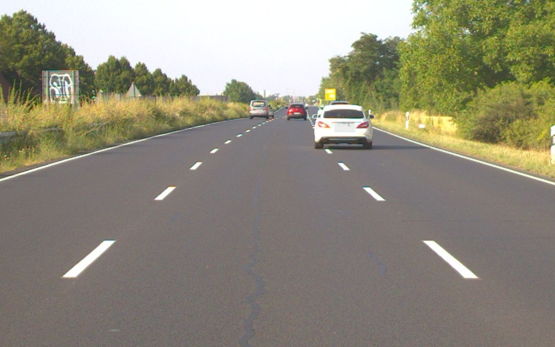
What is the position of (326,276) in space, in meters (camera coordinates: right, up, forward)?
(0.44, -0.91, 15.07)

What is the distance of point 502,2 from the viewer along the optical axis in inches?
3085

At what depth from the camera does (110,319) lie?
40.0ft

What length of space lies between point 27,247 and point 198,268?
3.20 m

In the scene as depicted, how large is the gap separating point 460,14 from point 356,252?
61.8 m

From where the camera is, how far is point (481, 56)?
78.9m

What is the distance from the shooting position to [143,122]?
7172cm

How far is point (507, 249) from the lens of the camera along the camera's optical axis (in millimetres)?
17855

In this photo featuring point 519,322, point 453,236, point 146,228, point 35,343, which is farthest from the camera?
point 146,228

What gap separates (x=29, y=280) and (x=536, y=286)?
14.3 ft

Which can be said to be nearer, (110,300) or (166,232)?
(110,300)

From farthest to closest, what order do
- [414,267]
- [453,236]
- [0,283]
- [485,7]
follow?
[485,7], [453,236], [414,267], [0,283]

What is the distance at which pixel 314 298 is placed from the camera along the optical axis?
43.8ft

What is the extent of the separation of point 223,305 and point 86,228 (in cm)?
786

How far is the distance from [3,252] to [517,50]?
62.6 meters

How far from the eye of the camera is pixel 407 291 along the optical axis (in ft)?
45.8

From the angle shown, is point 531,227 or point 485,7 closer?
point 531,227

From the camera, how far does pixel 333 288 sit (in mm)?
14319

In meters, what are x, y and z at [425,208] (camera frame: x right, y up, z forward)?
(2.17, -0.51, 24.77)

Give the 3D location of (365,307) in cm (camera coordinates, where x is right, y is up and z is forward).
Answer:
(67, -100, 1279)

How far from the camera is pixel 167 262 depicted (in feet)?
53.6

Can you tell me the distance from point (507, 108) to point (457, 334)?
194 ft

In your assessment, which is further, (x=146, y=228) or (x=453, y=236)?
(x=146, y=228)
